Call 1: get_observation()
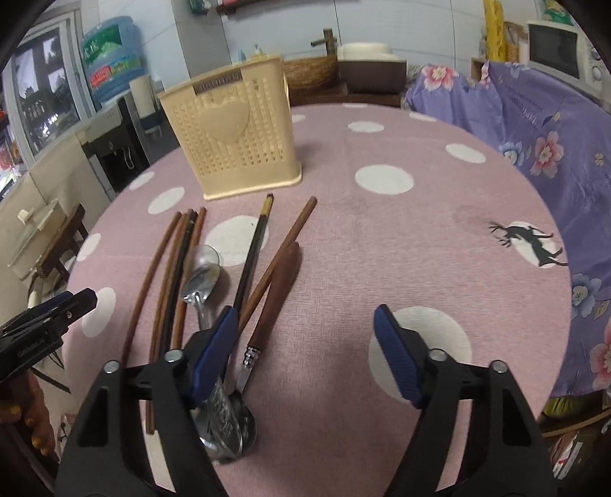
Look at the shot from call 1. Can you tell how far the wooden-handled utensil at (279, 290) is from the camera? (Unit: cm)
16.8
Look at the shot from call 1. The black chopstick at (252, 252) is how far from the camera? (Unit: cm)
20.5
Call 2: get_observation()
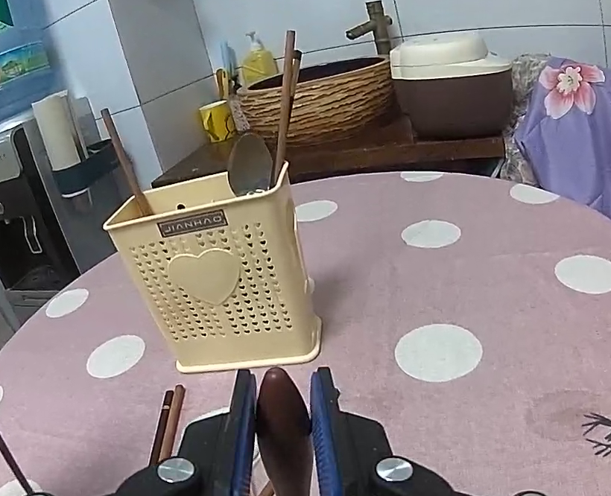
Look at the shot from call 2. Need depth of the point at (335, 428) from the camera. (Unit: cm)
8.8
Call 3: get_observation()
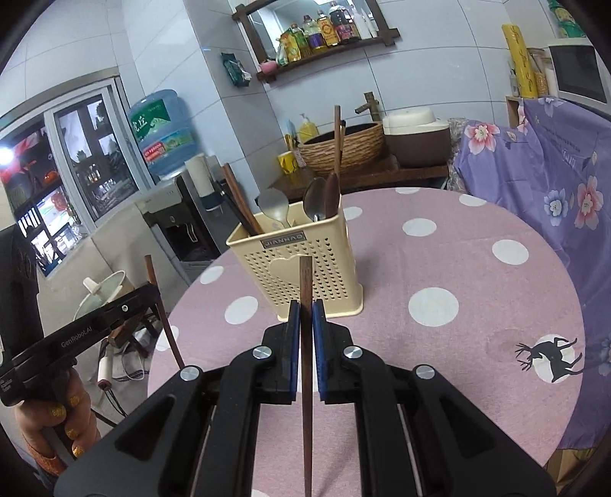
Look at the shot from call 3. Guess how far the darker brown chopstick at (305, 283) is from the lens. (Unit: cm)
13.6
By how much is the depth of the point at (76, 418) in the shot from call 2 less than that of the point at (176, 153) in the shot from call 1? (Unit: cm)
12.7
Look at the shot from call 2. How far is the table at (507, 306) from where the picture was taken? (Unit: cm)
38.3
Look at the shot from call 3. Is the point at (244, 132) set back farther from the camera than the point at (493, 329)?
yes
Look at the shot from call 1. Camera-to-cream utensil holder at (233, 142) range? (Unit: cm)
23.5
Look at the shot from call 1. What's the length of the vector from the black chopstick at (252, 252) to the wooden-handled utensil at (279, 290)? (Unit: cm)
5.3
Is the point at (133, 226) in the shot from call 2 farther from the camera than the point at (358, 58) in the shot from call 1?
no
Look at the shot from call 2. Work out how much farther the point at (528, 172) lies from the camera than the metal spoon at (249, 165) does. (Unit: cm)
42.6
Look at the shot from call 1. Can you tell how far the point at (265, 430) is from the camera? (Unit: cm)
10.7
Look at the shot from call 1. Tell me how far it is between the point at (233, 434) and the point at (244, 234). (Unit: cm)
18.0
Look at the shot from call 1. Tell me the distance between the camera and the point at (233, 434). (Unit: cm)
9.7
